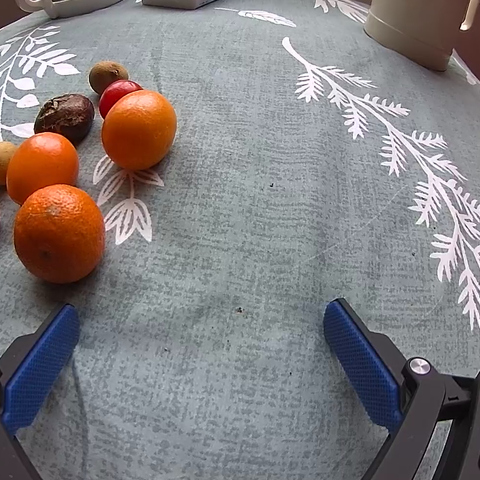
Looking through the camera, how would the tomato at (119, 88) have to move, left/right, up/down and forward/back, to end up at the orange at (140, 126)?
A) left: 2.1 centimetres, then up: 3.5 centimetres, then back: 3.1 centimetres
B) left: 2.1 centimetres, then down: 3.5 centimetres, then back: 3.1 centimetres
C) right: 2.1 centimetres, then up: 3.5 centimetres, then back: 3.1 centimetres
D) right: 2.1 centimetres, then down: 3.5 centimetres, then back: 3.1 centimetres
D

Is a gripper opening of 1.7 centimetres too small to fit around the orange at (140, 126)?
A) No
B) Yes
B

